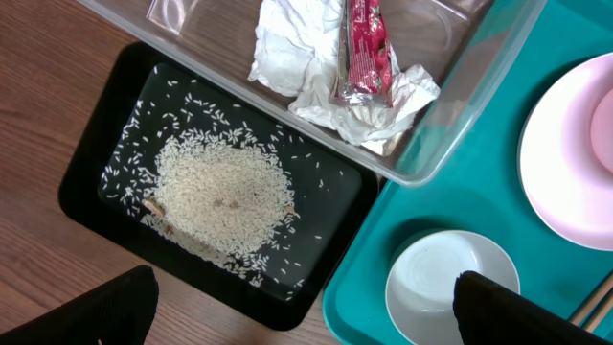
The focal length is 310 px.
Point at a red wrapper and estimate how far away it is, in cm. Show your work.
Pixel: (362, 87)
Edge pixels: (339, 53), (390, 53)
Apparent span = 390 - 339 = 51 px
Real span ≈ 4.4 cm
Depth = focal length * real span / apparent span = 310 * 4.4 / 51 = 26.7 cm
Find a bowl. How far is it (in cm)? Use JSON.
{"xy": [452, 252], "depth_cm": 32.2}
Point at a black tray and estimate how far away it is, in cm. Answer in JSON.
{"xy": [280, 314], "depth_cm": 32.5}
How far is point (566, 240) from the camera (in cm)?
31.8
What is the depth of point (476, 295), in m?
0.08
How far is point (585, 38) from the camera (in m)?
0.30
